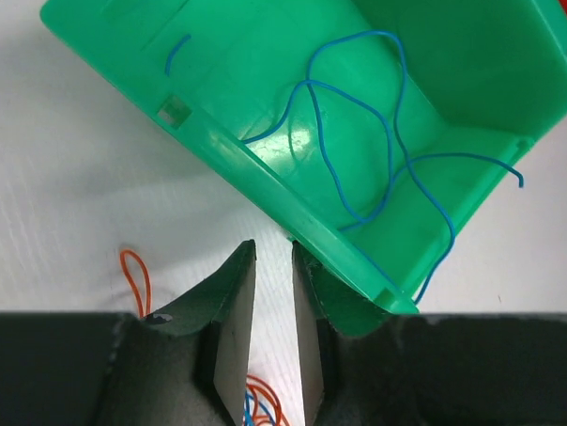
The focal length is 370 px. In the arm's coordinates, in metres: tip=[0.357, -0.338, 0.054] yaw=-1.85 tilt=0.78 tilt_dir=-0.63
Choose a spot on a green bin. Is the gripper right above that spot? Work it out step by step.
Green bin: at (488, 39)
Where the gripper would land: (249, 228)
Offset right in the image ≈ 0.098 m
Offset up in the image ≈ 0.086 m
Image right, in the arm's axes = (cos(yaw), sin(yaw)) = (cos(-1.85), sin(-1.85)) = (-0.276, -0.961)
Image up, in the arm's axes = (-sin(yaw), cos(yaw)) = (0.961, -0.276)
Move = offset right × image right + offset up × image up = 0.098 × (-0.276, -0.961) + 0.086 × (0.961, -0.276) = (0.056, -0.118) m
New position = tip + move = (0.357, -0.338) + (0.056, -0.118) = (0.413, -0.456) m
Length of the move = √(0.056² + (-0.118)²) = 0.131 m
Lined up (within 0.02 m)? 0.131 ≥ 0.02, so no
